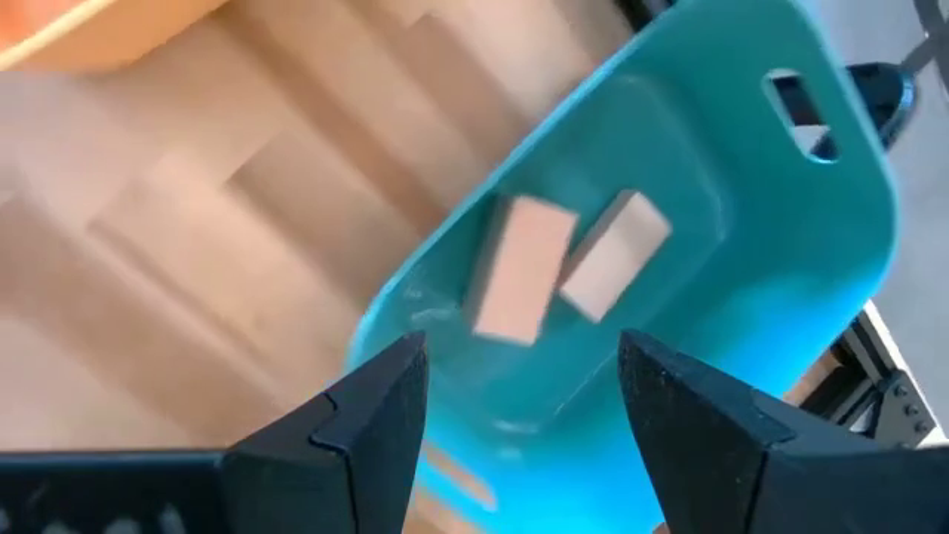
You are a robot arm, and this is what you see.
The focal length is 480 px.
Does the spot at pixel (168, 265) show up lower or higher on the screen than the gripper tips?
Higher.

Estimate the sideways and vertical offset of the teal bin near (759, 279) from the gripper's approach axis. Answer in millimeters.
Right by 126 mm, then down by 32 mm.

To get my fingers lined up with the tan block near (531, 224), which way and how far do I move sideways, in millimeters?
Right by 10 mm.

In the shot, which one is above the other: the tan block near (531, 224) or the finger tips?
The tan block near (531, 224).

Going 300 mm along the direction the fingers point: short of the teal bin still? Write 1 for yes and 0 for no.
0

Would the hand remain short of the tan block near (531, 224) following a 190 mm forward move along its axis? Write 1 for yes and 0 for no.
0

